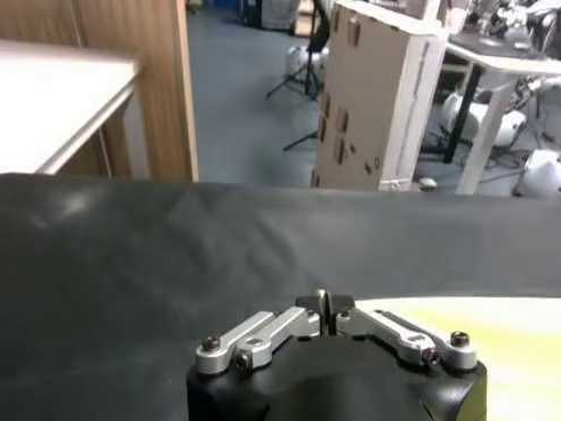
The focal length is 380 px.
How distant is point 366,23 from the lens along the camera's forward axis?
1.163 m

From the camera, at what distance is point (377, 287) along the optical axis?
0.309 m

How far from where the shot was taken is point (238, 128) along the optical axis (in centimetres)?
261.7

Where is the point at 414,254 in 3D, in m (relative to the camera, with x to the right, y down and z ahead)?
(0.127, 0.042, 0.346)

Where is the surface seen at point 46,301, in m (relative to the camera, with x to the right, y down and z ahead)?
(-0.169, 0.066, 0.282)

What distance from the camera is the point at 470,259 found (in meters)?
0.346

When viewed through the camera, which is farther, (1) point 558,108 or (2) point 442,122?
(1) point 558,108

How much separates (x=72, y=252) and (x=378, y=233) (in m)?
0.276

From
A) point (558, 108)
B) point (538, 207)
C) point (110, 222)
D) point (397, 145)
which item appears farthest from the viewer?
point (558, 108)

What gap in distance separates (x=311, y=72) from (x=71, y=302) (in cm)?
341.4

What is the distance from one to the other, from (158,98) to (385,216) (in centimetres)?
72.5

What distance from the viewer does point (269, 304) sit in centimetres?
29.0

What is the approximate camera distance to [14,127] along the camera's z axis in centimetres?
54.2

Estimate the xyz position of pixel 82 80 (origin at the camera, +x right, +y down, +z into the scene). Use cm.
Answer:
(-37.1, -24.4, 73.3)

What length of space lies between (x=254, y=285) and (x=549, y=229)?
334mm

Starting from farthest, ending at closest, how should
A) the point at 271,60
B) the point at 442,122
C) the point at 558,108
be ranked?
the point at 271,60
the point at 558,108
the point at 442,122

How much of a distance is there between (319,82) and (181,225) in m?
3.365

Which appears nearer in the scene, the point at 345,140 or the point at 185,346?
the point at 185,346

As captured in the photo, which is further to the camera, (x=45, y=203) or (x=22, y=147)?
(x=22, y=147)

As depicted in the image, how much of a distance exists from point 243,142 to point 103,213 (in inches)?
83.67

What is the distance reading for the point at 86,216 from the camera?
365 mm

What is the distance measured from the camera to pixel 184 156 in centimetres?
94.8

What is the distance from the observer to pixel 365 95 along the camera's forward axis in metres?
1.217
